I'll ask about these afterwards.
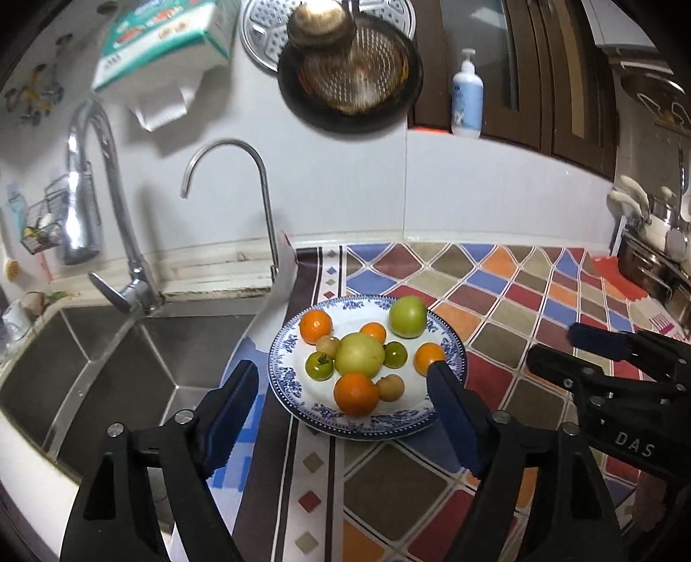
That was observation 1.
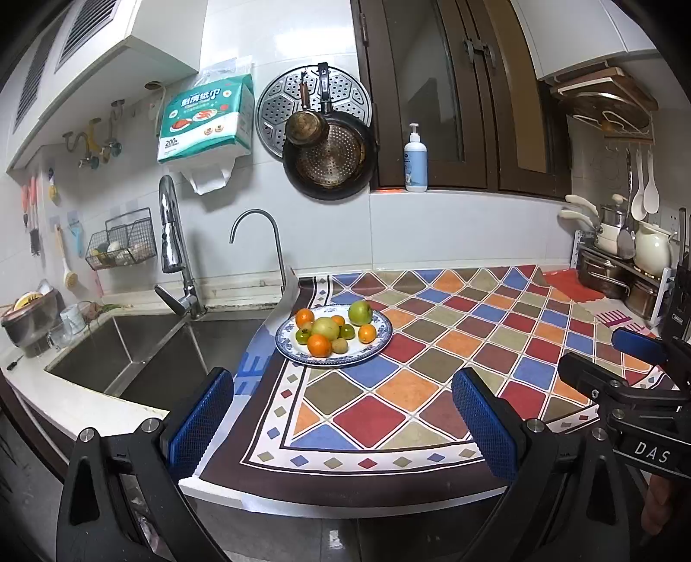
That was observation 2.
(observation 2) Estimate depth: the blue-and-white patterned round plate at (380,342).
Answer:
0.450 metres
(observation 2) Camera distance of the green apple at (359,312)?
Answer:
0.508 metres
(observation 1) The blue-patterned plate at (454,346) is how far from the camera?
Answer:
0.286 metres
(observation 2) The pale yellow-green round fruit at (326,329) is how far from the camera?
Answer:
0.456 metres
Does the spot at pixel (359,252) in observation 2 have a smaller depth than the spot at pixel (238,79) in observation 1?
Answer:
no
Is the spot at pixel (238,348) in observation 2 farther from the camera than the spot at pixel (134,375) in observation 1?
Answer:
yes
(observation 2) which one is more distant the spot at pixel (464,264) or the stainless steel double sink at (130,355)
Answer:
the spot at pixel (464,264)
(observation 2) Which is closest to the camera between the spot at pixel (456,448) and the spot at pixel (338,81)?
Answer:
the spot at pixel (456,448)
